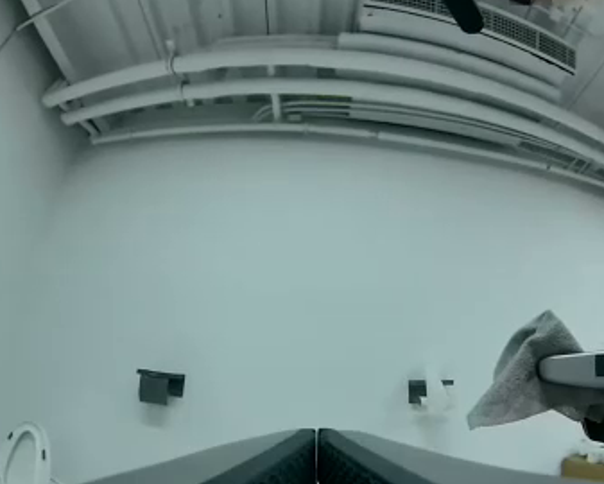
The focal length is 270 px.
Query: Where along the depth axis is point x=155, y=303, counting from the camera? A rough figure will do. Say it as you would aloud.
Result: one hundred twenty-five centimetres
Query: Are the camera and point x=475, y=267 separated by more than 86 centimetres? Reply YES or NO.
Result: YES
Query: Now find how far point x=257, y=147 is from point x=475, y=267. A rough figure will do. Say it as you would aloud.
Result: one hundred fifty-two centimetres
Query: What is the distance between the camera and point x=257, y=147? A rough figure will do. Say it as you would aloud.
Result: one hundred seventy-eight centimetres
